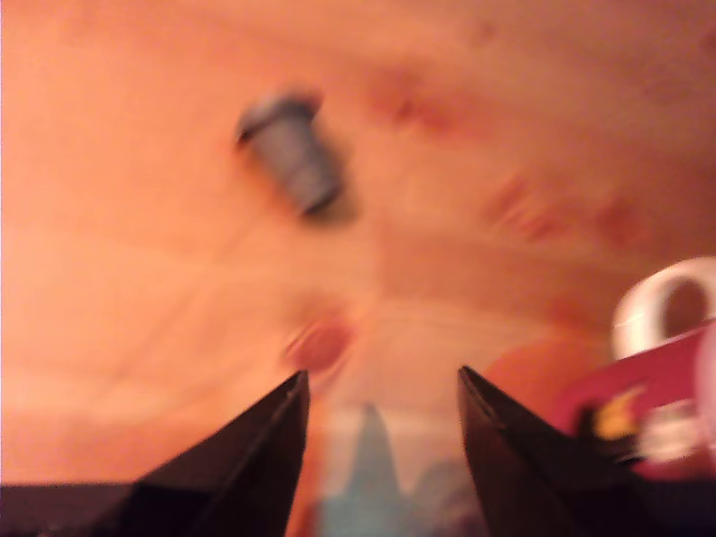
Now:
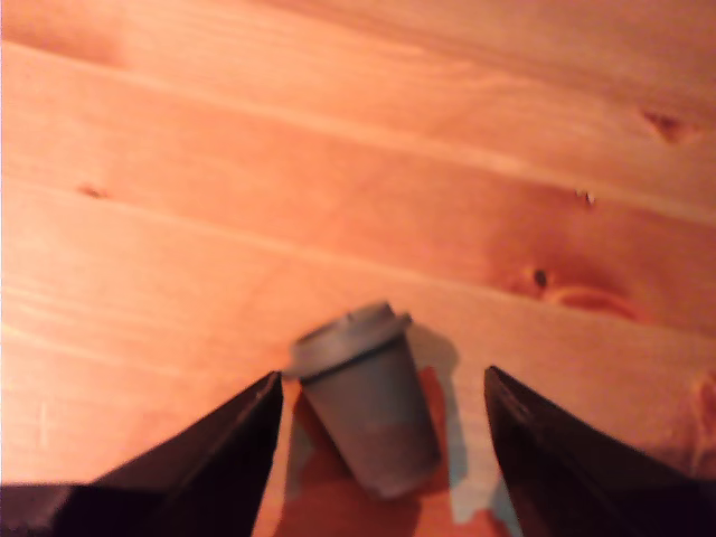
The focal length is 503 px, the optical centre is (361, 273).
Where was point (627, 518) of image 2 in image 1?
on the gripper
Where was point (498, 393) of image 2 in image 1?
on the gripper
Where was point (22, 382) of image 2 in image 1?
[33, 164]
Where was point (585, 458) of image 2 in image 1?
on the gripper
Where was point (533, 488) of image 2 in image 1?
on the gripper
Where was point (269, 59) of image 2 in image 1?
out of view
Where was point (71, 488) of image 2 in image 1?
on the gripper
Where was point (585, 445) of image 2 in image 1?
on the gripper
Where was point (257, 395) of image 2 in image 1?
on the gripper
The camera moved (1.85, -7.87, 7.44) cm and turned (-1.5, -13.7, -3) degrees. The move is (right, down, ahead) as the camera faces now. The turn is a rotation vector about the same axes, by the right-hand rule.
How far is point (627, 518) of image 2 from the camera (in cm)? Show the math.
In image 1: it moves with the camera, so can't triangulate
Estimated depth: about 6.7 cm
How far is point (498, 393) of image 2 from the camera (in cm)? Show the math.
In image 1: it moves with the camera, so can't triangulate
Estimated depth: about 11.3 cm
